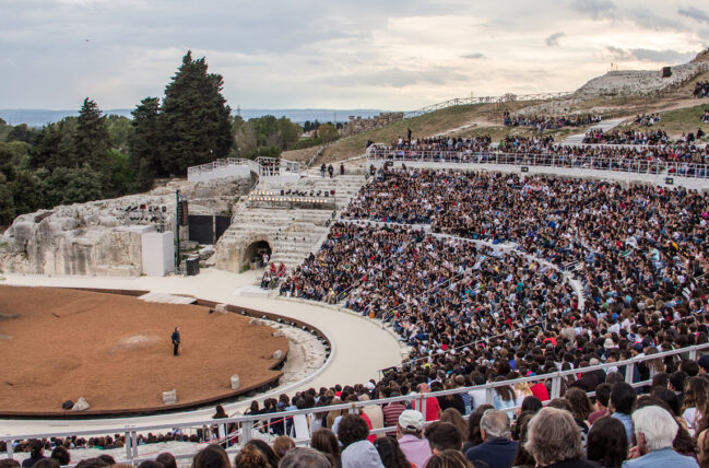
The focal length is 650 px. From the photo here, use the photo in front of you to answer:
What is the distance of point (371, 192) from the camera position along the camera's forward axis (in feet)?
132

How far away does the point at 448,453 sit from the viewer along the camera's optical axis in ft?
14.6

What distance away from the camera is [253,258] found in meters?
41.4

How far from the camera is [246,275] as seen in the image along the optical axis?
39.3 m

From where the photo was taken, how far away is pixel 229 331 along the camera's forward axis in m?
28.1

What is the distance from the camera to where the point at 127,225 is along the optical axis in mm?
41677

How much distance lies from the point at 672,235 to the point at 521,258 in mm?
5518

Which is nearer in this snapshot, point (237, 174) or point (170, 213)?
point (170, 213)

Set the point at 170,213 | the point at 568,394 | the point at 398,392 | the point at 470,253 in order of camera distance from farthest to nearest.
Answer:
the point at 170,213
the point at 470,253
the point at 398,392
the point at 568,394

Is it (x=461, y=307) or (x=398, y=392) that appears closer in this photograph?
(x=398, y=392)

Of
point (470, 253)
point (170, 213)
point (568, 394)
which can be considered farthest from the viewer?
point (170, 213)

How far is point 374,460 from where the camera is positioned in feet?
15.4

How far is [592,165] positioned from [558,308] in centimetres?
1929

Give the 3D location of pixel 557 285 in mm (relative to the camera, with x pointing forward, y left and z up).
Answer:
(21811, -6827, -1742)

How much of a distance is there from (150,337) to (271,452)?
2188cm

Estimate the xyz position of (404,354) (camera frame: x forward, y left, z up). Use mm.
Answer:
(22854, -1765, -4237)

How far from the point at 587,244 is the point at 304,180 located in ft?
78.7

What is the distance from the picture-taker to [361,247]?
1333 inches

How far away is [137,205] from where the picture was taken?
44.2 metres

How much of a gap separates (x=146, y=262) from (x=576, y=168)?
26.1m

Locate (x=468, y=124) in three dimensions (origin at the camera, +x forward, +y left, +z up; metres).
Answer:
(64.62, -11.33, 10.96)

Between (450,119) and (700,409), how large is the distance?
62.7 meters
